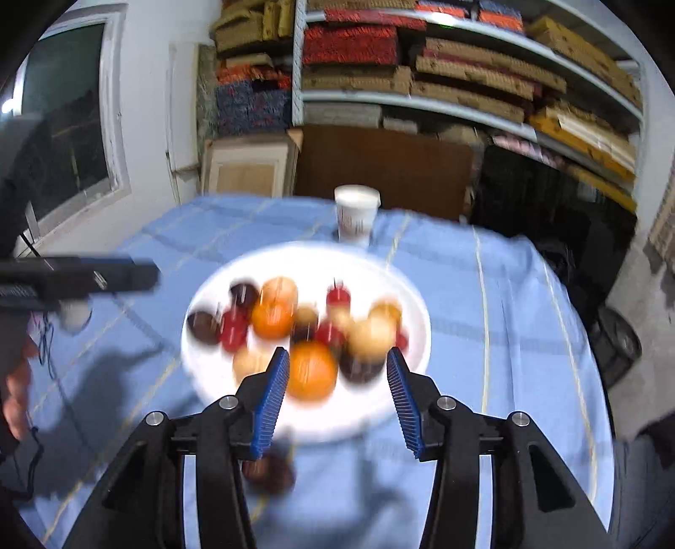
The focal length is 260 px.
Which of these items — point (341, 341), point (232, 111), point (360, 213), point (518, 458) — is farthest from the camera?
point (232, 111)

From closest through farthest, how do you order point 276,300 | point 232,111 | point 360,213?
point 276,300
point 360,213
point 232,111

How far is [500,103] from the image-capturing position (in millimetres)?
754

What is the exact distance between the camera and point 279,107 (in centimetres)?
115.0

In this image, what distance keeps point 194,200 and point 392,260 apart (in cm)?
55.0

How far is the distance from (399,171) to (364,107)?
369 mm

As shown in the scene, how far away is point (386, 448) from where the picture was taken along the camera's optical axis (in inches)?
7.32

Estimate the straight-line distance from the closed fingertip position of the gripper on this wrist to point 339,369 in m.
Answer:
0.114

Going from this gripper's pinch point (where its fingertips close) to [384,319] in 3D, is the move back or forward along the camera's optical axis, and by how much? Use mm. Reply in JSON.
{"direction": "forward", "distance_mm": 92}

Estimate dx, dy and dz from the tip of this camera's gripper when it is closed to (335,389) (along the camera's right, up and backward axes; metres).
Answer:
(-0.004, -0.055, -0.094)

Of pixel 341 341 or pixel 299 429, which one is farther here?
pixel 341 341

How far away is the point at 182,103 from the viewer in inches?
39.32

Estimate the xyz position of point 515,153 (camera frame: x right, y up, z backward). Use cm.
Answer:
(73.0, 55.7, -78.3)

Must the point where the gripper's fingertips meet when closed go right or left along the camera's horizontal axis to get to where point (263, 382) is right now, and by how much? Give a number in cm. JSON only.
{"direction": "left", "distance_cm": 3.0}

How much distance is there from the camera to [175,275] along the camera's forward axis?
1.155 ft

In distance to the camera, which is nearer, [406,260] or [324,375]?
[324,375]

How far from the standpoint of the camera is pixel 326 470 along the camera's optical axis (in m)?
0.169

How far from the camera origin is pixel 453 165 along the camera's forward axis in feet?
3.244

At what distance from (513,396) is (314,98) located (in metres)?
1.361

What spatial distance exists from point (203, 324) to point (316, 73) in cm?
127.3

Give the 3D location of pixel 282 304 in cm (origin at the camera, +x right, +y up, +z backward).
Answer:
(-5.7, -1.6, -25.6)

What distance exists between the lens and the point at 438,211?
3.670 feet

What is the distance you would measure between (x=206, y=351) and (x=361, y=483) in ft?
0.629

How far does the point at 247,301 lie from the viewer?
0.809 feet

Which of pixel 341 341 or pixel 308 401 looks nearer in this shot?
pixel 308 401

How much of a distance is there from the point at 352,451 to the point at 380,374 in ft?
0.242

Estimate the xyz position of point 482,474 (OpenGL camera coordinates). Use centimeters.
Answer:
(12.5, -16.2, -15.6)
